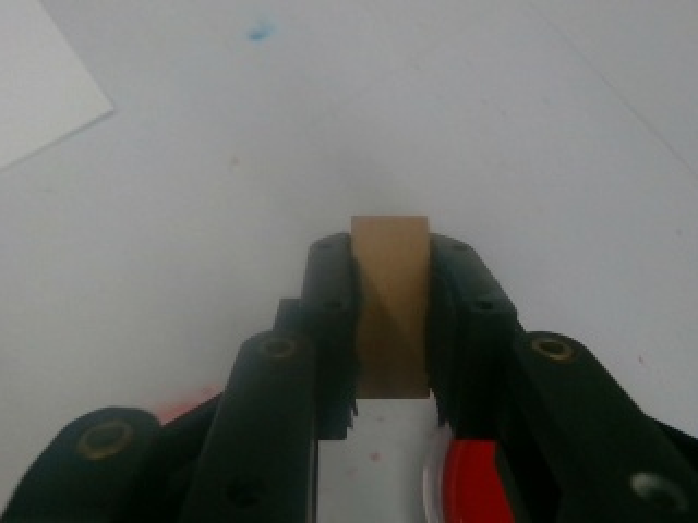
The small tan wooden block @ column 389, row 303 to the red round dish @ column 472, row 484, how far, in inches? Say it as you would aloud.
three inches

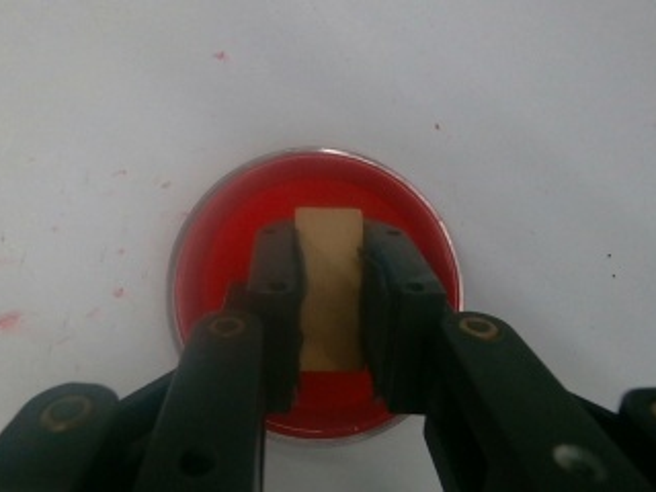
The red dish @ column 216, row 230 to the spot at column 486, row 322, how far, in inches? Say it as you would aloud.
three inches

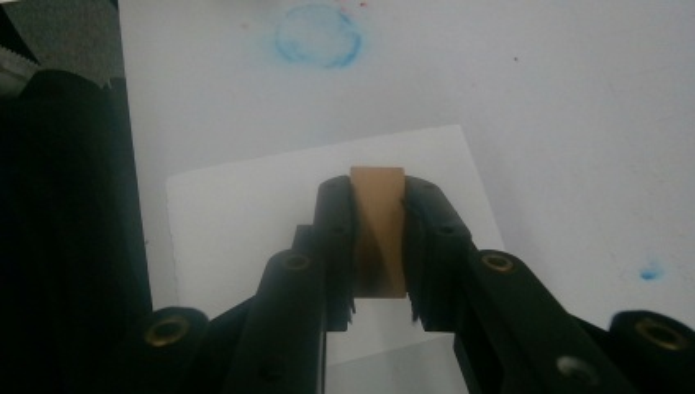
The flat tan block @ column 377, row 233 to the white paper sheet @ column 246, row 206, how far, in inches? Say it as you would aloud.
four inches

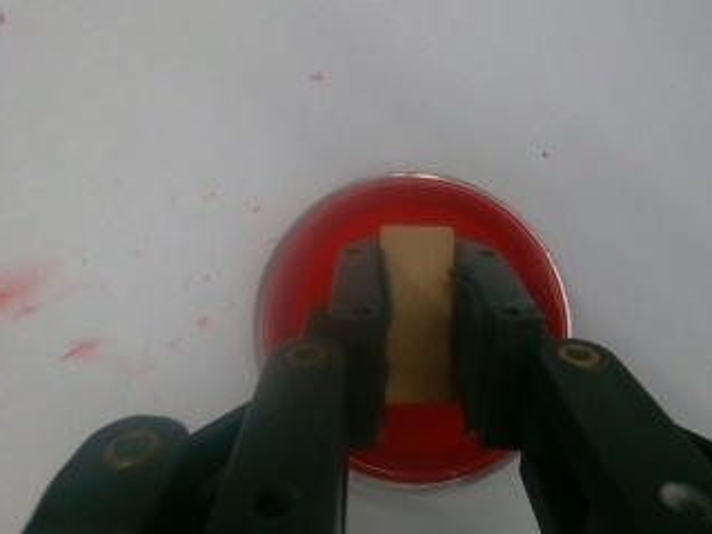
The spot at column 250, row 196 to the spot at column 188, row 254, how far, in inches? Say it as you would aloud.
one inch

